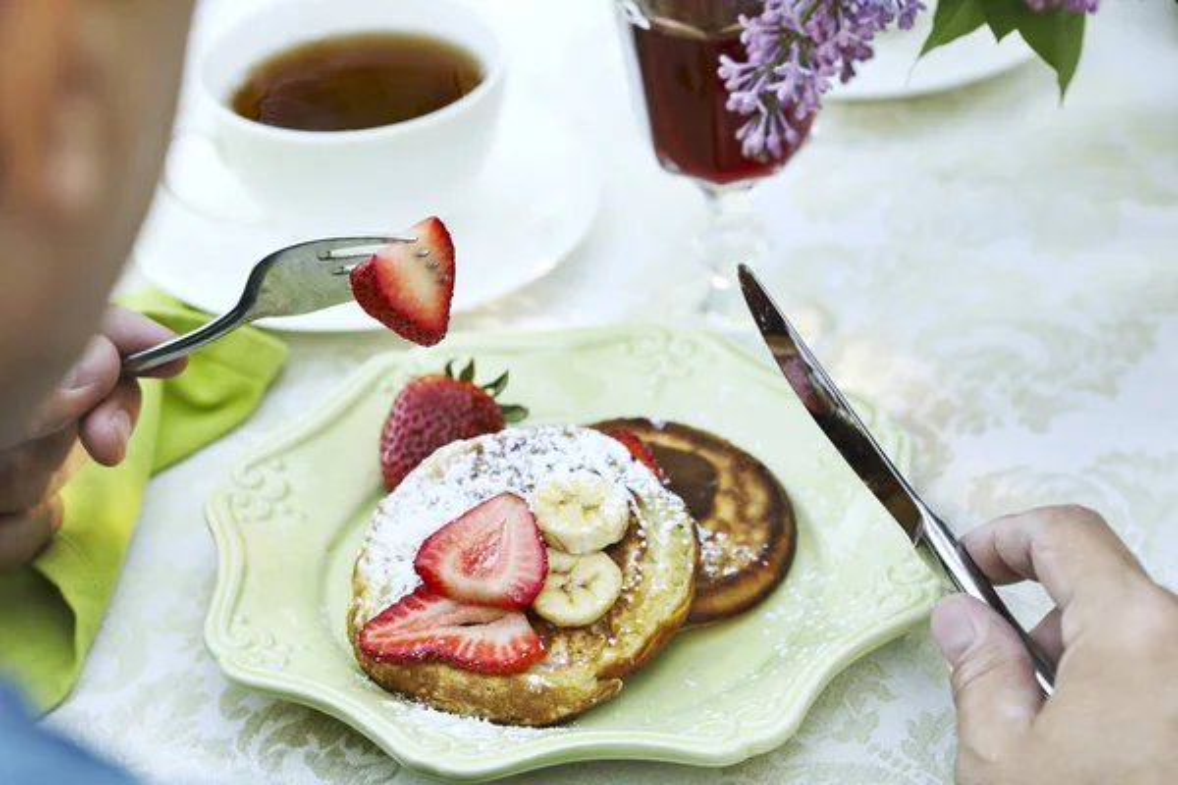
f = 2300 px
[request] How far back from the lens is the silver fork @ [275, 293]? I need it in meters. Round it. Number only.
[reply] 0.71
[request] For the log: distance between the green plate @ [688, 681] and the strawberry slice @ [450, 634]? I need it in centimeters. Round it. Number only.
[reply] 7
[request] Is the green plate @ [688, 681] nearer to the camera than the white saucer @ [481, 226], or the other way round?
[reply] green plate
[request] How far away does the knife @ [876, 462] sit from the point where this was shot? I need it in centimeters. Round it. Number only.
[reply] 68
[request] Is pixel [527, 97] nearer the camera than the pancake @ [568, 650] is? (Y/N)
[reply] N
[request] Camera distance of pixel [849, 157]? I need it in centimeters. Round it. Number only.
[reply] 94
